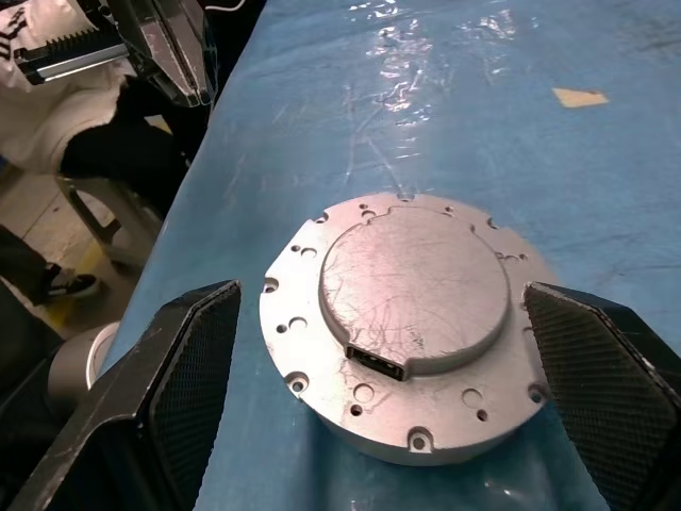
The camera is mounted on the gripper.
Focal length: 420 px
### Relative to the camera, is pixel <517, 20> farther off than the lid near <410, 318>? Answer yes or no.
Yes.

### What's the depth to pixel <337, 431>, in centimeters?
11.6 centimeters.

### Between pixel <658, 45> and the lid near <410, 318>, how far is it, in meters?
0.307 meters.

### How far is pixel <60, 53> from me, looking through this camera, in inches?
6.8 inches.

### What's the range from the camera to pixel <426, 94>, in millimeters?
320 millimeters.

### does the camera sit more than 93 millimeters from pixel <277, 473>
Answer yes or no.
Yes.

